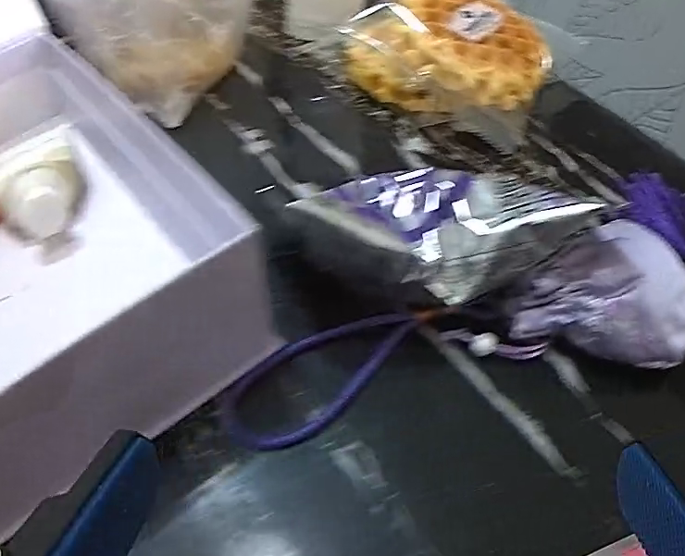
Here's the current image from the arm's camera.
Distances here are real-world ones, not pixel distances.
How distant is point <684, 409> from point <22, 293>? 27.4 cm
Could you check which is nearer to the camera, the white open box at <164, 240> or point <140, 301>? point <140, 301>
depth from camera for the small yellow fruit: I can't spot any small yellow fruit.
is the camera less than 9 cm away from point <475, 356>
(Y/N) N
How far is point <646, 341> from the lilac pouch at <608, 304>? 2.1 cm
